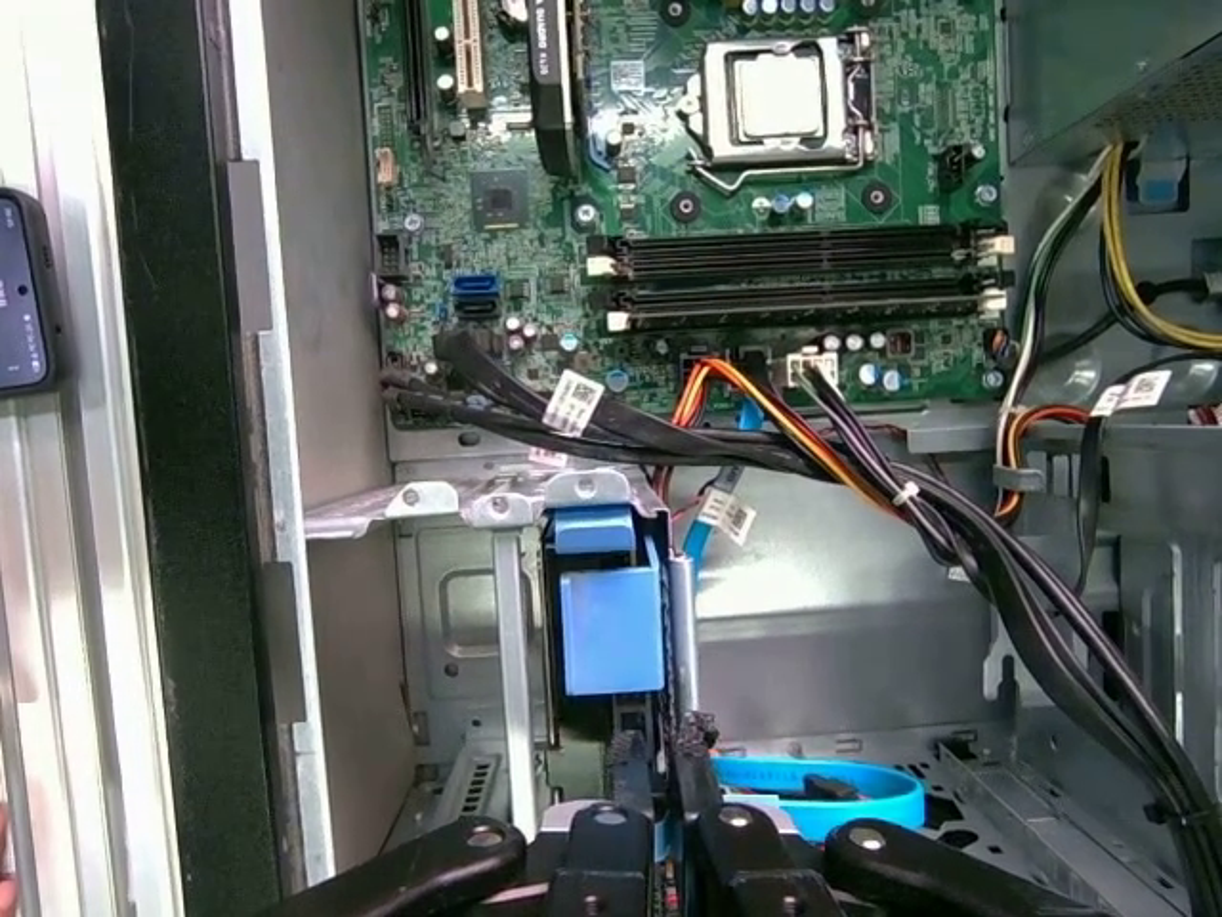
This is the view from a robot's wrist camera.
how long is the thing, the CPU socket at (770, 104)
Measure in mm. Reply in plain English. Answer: From one end to the other, the CPU socket at (770, 104) is roughly 74 mm.
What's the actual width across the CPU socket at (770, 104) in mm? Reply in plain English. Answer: To fit around the CPU socket at (770, 104), the fingers should spread 49 mm.
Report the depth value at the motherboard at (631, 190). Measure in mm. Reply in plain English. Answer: The motherboard at (631, 190) has a depth from the camera of 291 mm.
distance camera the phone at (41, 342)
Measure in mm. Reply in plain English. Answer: The estimated depth of the phone at (41, 342) from the camera is 294 mm.
